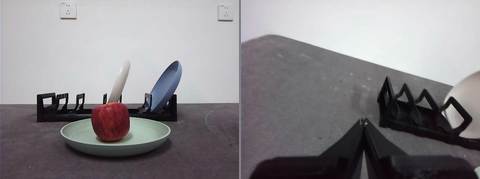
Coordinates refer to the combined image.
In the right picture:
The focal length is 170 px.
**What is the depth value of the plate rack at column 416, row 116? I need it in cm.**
42.5 cm

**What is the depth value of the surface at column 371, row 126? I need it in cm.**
11.3 cm

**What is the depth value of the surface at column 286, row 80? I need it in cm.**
43.1 cm

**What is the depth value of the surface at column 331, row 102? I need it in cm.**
40.6 cm

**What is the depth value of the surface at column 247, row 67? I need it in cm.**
43.1 cm

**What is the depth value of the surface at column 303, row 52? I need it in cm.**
62.8 cm

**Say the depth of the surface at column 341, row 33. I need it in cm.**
70.7 cm

